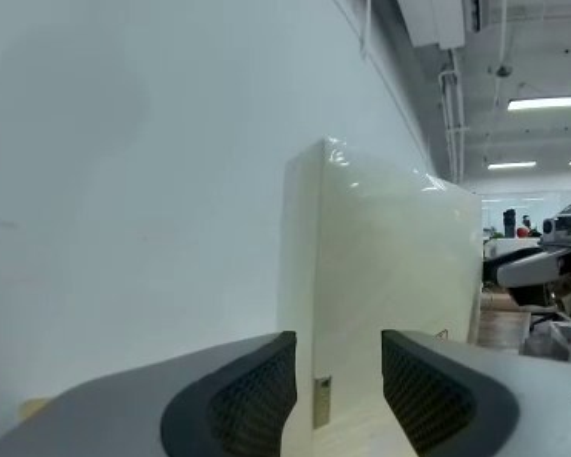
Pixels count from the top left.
Quick one: depth of the spot at pixel (274, 43)?
Options: 12.7 cm | 26.8 cm | 6.0 cm | 56.6 cm
Answer: 56.6 cm
For this photo, is the spot at pixel (154, 300) or the spot at pixel (490, 203) closer to the camera?
Options: the spot at pixel (154, 300) | the spot at pixel (490, 203)
Answer: the spot at pixel (154, 300)
In terms of depth, which comes first from the camera: the spot at pixel (166, 290) or the spot at pixel (262, 133)?
Options: the spot at pixel (166, 290) | the spot at pixel (262, 133)
Answer: the spot at pixel (166, 290)
Need depth of the spot at pixel (536, 77) from the camera.
Options: 320.7 cm | 54.7 cm | 177.9 cm | 98.7 cm
Answer: 177.9 cm
Range to the spot at pixel (154, 223)?
Options: 24.1 cm | 15.2 cm | 38.2 cm | 60.6 cm
Answer: 38.2 cm
